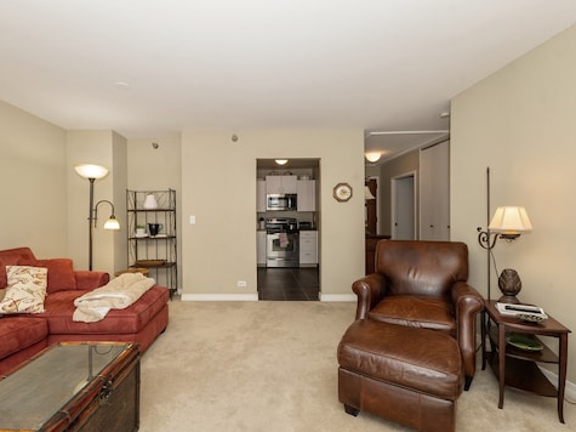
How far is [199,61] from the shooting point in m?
2.30

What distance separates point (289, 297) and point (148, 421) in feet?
9.69

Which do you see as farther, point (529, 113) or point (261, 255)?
point (261, 255)

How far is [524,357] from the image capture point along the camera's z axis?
6.99 ft

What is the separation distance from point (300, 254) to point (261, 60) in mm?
5088

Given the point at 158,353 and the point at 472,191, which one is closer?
the point at 158,353

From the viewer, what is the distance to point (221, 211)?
434cm

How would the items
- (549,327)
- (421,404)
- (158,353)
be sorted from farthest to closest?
(158,353)
(549,327)
(421,404)

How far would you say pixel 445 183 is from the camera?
5.23 metres

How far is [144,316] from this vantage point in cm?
251

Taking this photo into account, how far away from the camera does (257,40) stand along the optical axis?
2083 mm

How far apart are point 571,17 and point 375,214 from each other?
5.89 metres

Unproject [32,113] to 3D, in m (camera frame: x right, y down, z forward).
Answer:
(-3.10, -1.24, 3.23)

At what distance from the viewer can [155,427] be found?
5.60 feet

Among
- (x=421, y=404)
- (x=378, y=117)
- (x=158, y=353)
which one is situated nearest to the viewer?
(x=421, y=404)

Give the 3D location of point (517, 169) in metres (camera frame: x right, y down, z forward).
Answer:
(1.87, -0.39, 2.73)

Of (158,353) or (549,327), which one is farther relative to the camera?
(158,353)

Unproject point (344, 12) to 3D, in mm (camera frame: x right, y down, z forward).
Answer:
(332, -1245, 1864)

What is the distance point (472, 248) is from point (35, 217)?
4.93m

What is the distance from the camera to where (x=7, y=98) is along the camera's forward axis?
2.78 meters

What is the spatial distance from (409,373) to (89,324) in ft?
7.75

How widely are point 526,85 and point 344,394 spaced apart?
8.96 ft

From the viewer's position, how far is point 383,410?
1.82 metres
